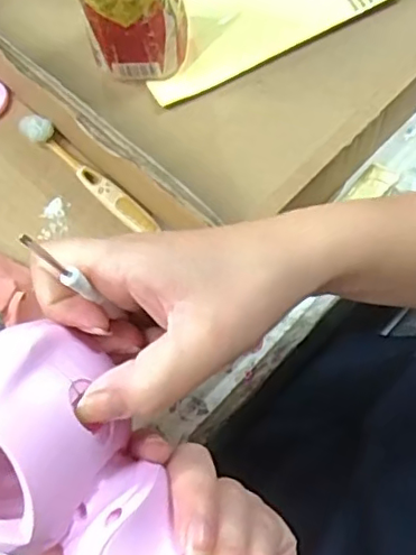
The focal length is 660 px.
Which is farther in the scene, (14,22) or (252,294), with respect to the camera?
(14,22)

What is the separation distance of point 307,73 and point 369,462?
10.66 inches

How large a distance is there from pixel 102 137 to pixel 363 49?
0.683ft

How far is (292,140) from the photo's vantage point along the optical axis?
0.449m

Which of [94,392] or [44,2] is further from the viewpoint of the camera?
[44,2]

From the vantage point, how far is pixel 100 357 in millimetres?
267

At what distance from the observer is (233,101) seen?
46.4cm

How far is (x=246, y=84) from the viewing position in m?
0.469

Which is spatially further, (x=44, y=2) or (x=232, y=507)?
(x=44, y=2)

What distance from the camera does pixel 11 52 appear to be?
0.434m

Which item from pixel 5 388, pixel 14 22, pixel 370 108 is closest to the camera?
pixel 5 388

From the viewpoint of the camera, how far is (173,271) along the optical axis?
256 mm

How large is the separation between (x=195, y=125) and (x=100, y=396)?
26.1 cm

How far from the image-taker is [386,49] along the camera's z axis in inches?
18.85

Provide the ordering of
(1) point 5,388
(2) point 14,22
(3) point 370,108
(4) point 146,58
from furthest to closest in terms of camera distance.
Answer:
(2) point 14,22 > (4) point 146,58 > (3) point 370,108 > (1) point 5,388

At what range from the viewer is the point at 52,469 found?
0.245 meters

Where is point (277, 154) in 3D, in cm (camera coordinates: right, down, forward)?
(4.7, -8.4, 44.5)

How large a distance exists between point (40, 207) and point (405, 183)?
244 mm

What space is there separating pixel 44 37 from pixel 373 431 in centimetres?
37.9

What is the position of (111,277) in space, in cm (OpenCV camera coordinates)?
(-3.7, 0.0, 25.6)

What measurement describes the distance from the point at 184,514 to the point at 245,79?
12.42 inches

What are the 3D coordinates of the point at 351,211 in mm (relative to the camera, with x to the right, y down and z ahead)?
(64, -30, 296)

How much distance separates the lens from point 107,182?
43.5cm
